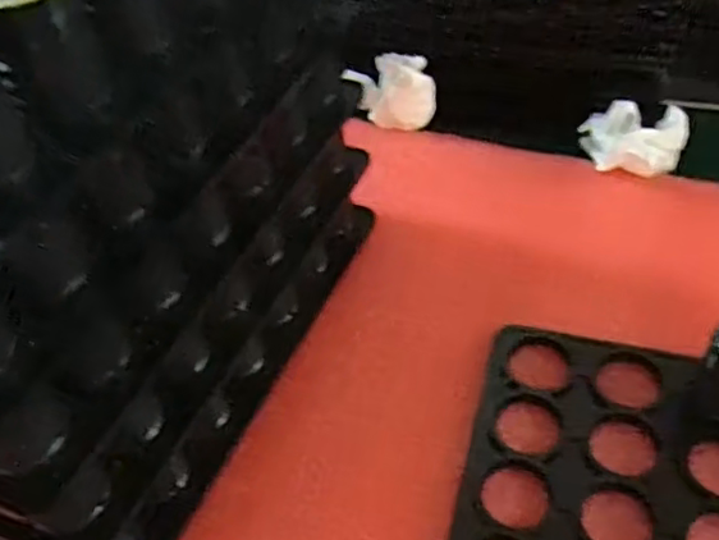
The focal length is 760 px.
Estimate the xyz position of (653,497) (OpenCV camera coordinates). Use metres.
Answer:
(0.096, 0.074, 0.248)

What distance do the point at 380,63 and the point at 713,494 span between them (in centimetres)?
24.7

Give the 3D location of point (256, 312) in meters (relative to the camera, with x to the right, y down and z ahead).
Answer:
(-0.038, 0.016, 0.278)

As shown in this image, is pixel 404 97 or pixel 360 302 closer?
pixel 360 302

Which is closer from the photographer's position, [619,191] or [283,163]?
[283,163]

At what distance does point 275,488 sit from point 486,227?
0.498 feet

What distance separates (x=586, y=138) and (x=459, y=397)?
0.162 metres

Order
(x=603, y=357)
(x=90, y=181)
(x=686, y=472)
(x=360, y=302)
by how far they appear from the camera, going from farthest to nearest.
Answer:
(x=360, y=302) → (x=603, y=357) → (x=686, y=472) → (x=90, y=181)

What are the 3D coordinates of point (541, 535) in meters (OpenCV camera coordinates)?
(0.058, 0.085, 0.242)

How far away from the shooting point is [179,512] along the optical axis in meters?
0.255

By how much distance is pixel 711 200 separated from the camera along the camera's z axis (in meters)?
0.341

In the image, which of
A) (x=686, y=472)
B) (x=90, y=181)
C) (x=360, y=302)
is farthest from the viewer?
(x=360, y=302)

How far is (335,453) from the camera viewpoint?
0.888 feet

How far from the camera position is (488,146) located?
1.271ft

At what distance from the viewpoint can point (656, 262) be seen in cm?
31.8

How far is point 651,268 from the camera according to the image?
0.316 meters

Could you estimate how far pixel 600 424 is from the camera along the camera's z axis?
26.6cm

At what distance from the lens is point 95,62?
0.184m

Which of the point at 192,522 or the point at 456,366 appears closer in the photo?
the point at 192,522

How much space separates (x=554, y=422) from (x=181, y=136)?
0.160m

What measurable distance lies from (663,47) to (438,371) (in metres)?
0.245

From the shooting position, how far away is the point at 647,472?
25.3 cm

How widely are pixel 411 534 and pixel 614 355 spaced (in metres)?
0.102
